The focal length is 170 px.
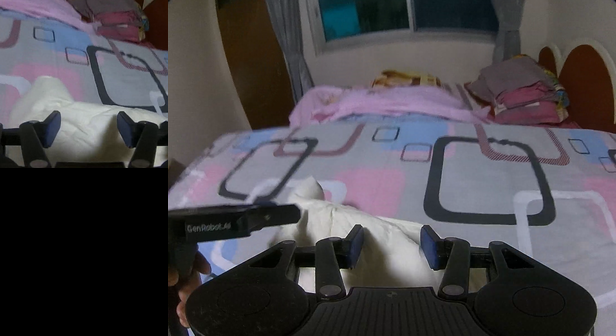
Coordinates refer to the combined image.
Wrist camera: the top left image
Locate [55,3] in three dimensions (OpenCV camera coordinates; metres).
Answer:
(-0.134, -0.364, 0.715)

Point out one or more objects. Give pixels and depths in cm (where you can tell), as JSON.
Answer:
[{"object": "red headboard", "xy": [166, 20], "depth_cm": 133.9}, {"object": "white garment", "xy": [50, 95]}]

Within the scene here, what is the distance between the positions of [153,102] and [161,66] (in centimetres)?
25.7

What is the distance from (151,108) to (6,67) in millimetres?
360

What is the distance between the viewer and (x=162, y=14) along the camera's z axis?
4.509ft

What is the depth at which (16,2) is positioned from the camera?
0.572 meters

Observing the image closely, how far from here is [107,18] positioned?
1296mm

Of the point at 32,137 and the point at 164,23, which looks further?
the point at 164,23

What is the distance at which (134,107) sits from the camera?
0.400 m

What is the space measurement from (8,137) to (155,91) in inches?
18.74

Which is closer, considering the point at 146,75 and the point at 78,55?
the point at 78,55

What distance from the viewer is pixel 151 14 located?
4.890 feet

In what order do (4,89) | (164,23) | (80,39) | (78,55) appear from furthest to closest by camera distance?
(164,23)
(80,39)
(78,55)
(4,89)

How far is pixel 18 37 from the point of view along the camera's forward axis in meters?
0.417

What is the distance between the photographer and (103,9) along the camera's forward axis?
1.352 metres

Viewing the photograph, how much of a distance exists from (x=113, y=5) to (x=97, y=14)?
0.621 feet

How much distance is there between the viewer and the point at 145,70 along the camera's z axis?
1.822 ft

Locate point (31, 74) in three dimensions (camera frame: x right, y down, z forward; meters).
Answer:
(-0.109, -0.018, 0.346)
